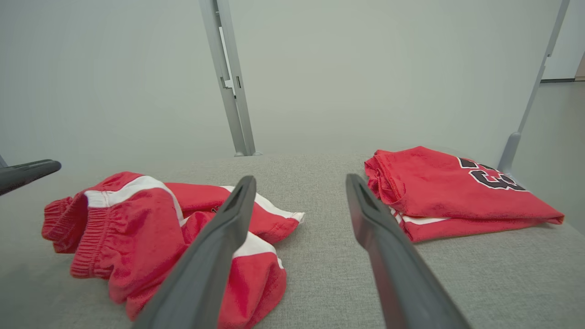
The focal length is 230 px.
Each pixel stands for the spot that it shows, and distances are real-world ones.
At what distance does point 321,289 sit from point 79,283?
0.268 m

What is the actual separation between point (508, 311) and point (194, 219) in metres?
0.306

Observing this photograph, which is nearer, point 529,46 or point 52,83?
point 529,46

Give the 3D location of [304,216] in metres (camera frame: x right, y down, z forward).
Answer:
(0.016, 0.072, 0.300)

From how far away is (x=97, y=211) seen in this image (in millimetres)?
201

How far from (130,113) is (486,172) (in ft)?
3.248

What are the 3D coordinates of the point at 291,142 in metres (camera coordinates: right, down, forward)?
(-0.003, -0.073, 0.809)

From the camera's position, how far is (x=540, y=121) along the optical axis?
75.3 centimetres

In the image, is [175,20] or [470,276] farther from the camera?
[175,20]

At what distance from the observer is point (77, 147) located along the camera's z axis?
33.47 inches

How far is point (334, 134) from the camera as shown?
0.790 metres

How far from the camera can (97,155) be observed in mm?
866

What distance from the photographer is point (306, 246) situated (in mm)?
260

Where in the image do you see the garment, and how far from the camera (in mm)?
[137, 220], 196 mm

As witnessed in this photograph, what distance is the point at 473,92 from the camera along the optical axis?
2.332ft

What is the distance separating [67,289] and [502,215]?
0.505m

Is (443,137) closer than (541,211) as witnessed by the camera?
No

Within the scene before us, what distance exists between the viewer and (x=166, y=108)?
2.531 ft
